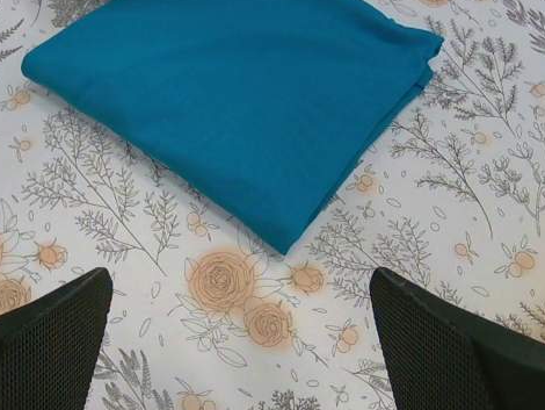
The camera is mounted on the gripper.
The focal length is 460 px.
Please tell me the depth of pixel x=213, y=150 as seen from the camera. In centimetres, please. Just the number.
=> 29.5
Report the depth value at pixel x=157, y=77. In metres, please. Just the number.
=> 0.308
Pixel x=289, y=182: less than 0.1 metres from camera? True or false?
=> false
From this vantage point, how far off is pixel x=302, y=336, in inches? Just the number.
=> 11.3
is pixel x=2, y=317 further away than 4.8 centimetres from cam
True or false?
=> true
